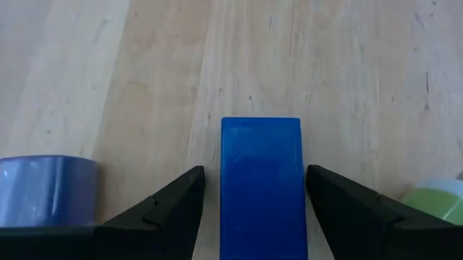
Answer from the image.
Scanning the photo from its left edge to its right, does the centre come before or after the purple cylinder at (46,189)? After
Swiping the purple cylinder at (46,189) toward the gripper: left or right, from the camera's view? Right
